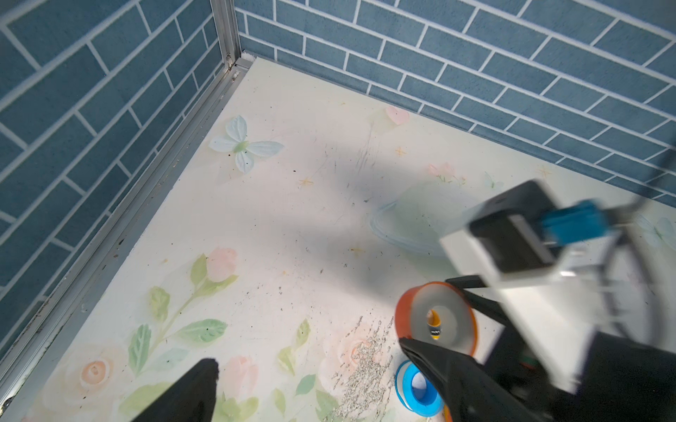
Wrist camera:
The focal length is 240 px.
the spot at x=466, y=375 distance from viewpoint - 8.0 centimetres
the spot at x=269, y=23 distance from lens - 48.3 centimetres
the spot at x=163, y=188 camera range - 36.3 centimetres
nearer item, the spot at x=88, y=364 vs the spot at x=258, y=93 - the spot at x=88, y=364
